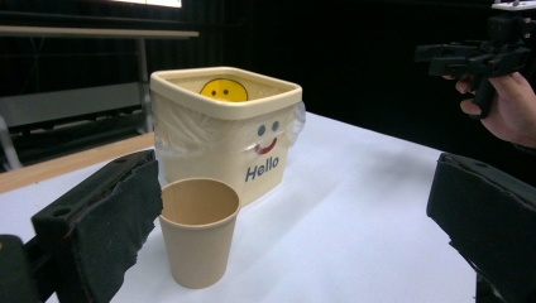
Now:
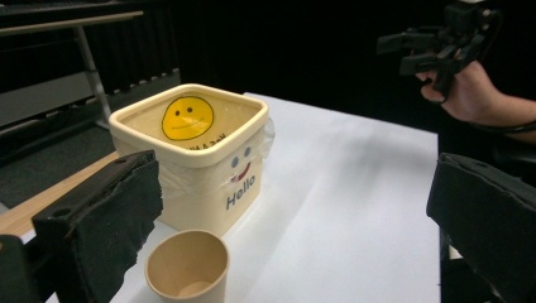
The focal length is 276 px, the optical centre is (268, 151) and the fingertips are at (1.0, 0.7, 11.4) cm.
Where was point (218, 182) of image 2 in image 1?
[241, 144]
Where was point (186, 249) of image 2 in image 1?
[200, 193]
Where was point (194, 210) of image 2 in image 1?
[213, 169]
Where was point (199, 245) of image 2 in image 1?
[213, 192]
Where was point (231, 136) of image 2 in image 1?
[262, 100]
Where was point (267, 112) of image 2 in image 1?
[300, 92]
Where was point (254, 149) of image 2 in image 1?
[282, 126]
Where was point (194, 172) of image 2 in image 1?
[219, 126]
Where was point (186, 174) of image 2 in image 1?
[211, 128]
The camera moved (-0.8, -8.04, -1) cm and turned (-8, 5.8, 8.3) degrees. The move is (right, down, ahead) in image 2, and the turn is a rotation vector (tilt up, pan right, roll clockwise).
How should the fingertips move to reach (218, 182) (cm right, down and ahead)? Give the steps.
Match in image 1: (241, 144)
Lens distortion: small
Corrected for the turn = (241, 144) rotated by (8, -5.8, -8.3) degrees = (208, 111)
Parallax in y = 111 - 182 = -71 px
Pixels from centre = 111 - 151 = -40 px
Depth = (focal length · move down - pixels from centre · move ahead) / parallax = (276 · (-8.04) - (-40) · (-1)) / (-71) = (-2219.04 - 40) / (-71) = -2259.04 / (-71) = 31.8 cm
Right of the camera = (x - centre x) · depth / focal length = (218 - 268) · 31.8 / 276 = -5.8 cm
Down from the camera = (y - centre y) · depth / focal length = (182 - 151) · 31.8 / 276 = 3.6 cm
Offset = (right, down, depth) - fingertips = (-5.8, 3.6, 31.8) - (1.0, 0.7, 11.4) = (-6.8, 2.9, 20.4) cm
Between the fingers? no
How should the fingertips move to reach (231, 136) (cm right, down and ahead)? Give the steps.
Match in image 1: (262, 100)
Lens distortion: small
Corrected for the turn = (262, 100) rotated by (8, -5.8, -8.3) degrees = (223, 62)
Parallax in y = 62 - 136 = -74 px
Pixels from centre = 62 - 151 = -89 px
Depth = (focal length · move down - pixels from centre · move ahead) / parallax = (276 · (-8.04) - (-89) · (-1)) / (-74) = (-2219.04 - 89) / (-74) = -2308.04 / (-74) = 31.2 cm
Right of the camera = (x - centre x) · depth / focal length = (231 - 268) · 31.2 / 276 = -4.2 cm
Down from the camera = (y - centre y) · depth / focal length = (136 - 151) · 31.2 / 276 = -1.7 cm
Offset = (right, down, depth) - fingertips = (-4.2, -1.7, 31.2) - (1.0, 0.7, 11.4) = (-5.2, -2.4, 19.8) cm
Between the fingers? no
